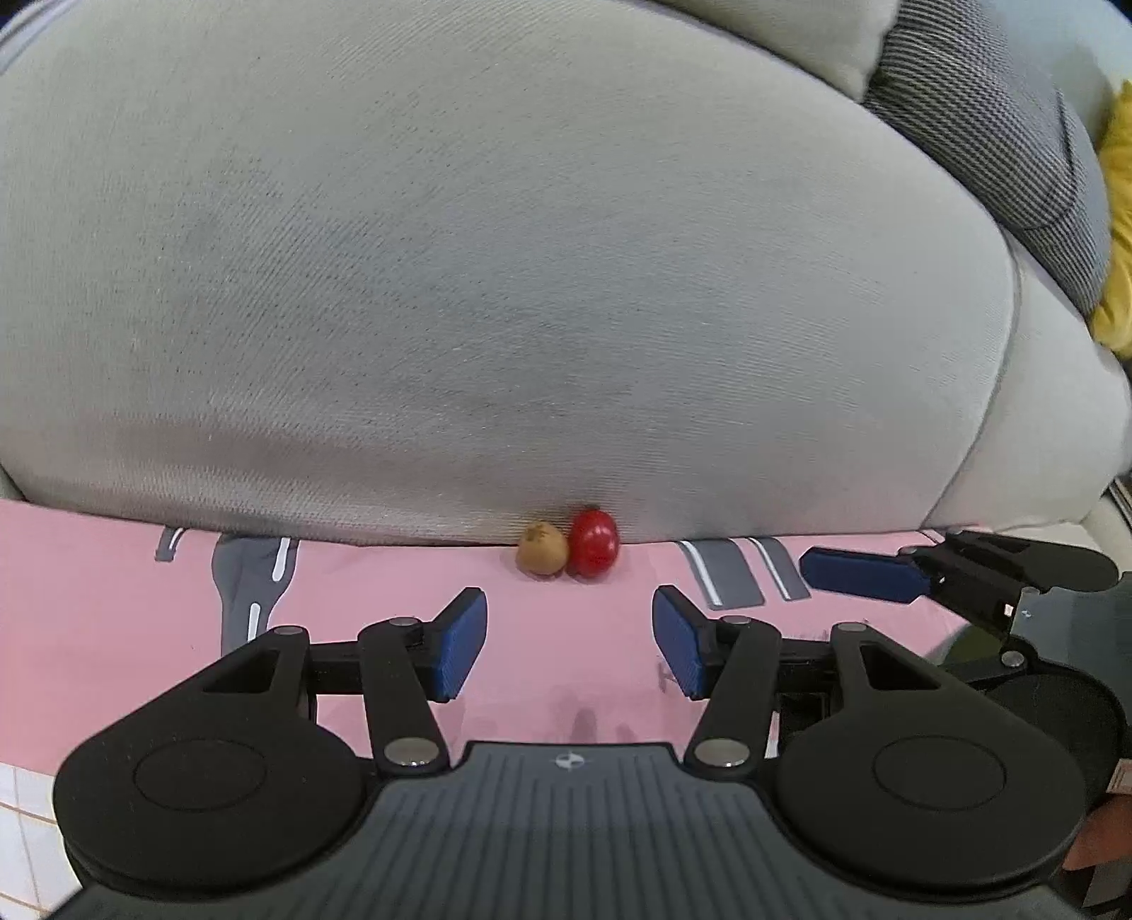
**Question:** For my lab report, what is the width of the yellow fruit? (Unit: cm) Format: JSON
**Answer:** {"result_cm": 2.6}

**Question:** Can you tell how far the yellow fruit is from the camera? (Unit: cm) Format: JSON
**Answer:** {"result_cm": 26.5}

